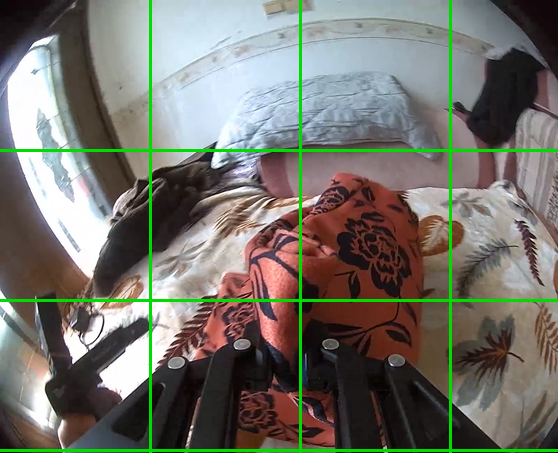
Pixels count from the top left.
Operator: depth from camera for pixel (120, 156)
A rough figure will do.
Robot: about 88 cm
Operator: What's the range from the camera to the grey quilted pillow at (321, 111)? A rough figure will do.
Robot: about 45 cm
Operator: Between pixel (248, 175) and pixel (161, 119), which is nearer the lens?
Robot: pixel (248, 175)
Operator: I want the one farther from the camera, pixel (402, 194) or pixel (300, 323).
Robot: pixel (402, 194)
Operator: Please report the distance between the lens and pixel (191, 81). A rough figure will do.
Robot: about 69 cm
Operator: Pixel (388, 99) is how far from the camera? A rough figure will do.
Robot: about 41 cm
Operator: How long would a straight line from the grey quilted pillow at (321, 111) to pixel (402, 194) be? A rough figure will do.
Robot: about 31 cm
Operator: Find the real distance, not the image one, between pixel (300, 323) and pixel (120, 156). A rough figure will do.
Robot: about 134 cm
